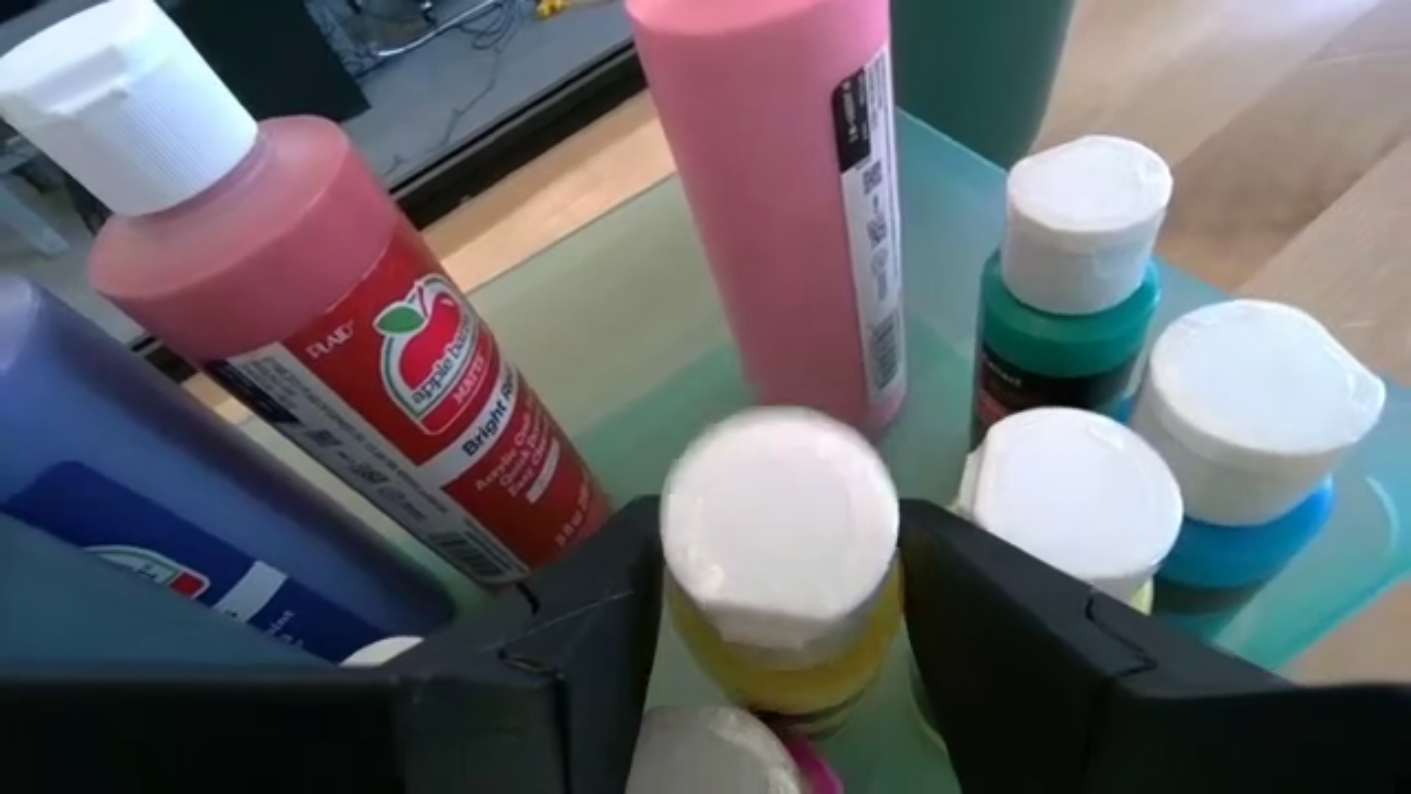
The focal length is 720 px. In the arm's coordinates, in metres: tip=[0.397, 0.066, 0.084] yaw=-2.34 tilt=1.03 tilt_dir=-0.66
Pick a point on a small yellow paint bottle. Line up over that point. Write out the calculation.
Small yellow paint bottle: pixel (785, 561)
Going straight down, the gripper lands at: (778, 528)
Offset right in the image ≈ 0.003 m
Offset up in the image ≈ -0.013 m
Image right, in the arm's axes = (cos(yaw), sin(yaw)) = (cos(-2.34), sin(-2.34)) = (-0.696, -0.718)
Image up, in the arm's axes = (-sin(yaw), cos(yaw)) = (0.718, -0.696)
Move = offset right × image right + offset up × image up = 0.003 × (-0.696, -0.718) + (-0.013) × (0.718, -0.696) = (-0.011, 0.007) m
New position = tip + move = (0.397, 0.066) + (-0.011, 0.007) = (0.386, 0.073) m
Length of the move = √((-0.011)² + 0.007²) = 0.013 m
Already lined up (within 0.02 m)? 0.013 < 0.02, so yes
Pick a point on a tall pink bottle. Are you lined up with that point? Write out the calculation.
Tall pink bottle: pixel (785, 179)
Going straight down, the gripper lands at: (778, 528)
Offset right in the image ≈ 0.007 m
Offset up in the image ≈ 0.070 m
Image right, in the arm's axes = (cos(yaw), sin(yaw)) = (cos(-2.34), sin(-2.34)) = (-0.696, -0.718)
Image up, in the arm's axes = (-sin(yaw), cos(yaw)) = (0.718, -0.696)
Move = offset right × image right + offset up × image up = 0.007 × (-0.696, -0.718) + 0.070 × (0.718, -0.696) = (0.045, -0.054) m
New position = tip + move = (0.397, 0.066) + (0.045, -0.054) = (0.442, 0.012) m
Length of the move = √(0.045² + (-0.054)²) = 0.070 m
Lined up (within 0.02 m)? 0.070 ≥ 0.02, so no
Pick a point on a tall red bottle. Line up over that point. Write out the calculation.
Tall red bottle: pixel (353, 331)
Going straight down, the gripper lands at: (778, 528)
Offset right in the image ≈ -0.074 m
Offset up in the image ≈ 0.039 m
Image right, in the arm's axes = (cos(yaw), sin(yaw)) = (cos(-2.34), sin(-2.34)) = (-0.696, -0.718)
Image up, in the arm's axes = (-sin(yaw), cos(yaw)) = (0.718, -0.696)
Move = offset right × image right + offset up × image up = -0.074 × (-0.696, -0.718) + 0.039 × (0.718, -0.696) = (0.080, 0.026) m
New position = tip + move = (0.397, 0.066) + (0.080, 0.026) = (0.477, 0.092) m
Length of the move = √(0.080² + 0.026²) = 0.084 m
Already lined up (within 0.02 m)? 0.084 ≥ 0.02, so no
